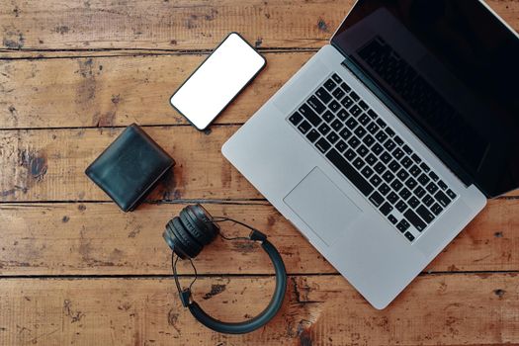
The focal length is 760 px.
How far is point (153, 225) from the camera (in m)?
1.218
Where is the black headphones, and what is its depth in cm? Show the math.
Pixel: (193, 243)
Endpoints: (177, 216), (267, 321)
Apparent size = √((267 − 177)² + (321 − 216)²) = 138 px
Physical size ≈ 20.8 cm
Depth = focal length × physical size ÷ apparent size = 760 × 20.8 ÷ 138 = 114.6 cm
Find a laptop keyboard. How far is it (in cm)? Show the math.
Pixel: (373, 156)
Endpoints: (311, 95), (434, 219)
Apparent size = √((434 − 311)² + (219 − 95)²) = 175 px
Physical size ≈ 26.9 cm
Depth = focal length × physical size ÷ apparent size = 760 × 26.9 ÷ 175 = 116.8 cm
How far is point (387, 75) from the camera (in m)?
1.161
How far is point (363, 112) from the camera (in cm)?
118.0
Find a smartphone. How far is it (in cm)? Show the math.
Pixel: (217, 81)
Endpoints: (184, 116), (251, 45)
Apparent size = √((251 − 184)² + (116 − 45)²) = 98 px
Physical size ≈ 15.7 cm
Depth = focal length × physical size ÷ apparent size = 760 × 15.7 ÷ 98 = 121.8 cm
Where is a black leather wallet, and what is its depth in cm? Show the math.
Pixel: (129, 167)
Endpoints: (107, 194), (153, 140)
Apparent size = √((153 − 107)² + (194 − 140)²) = 71 px
Physical size ≈ 11.0 cm
Depth = focal length × physical size ÷ apparent size = 760 × 11.0 ÷ 71 = 117.7 cm
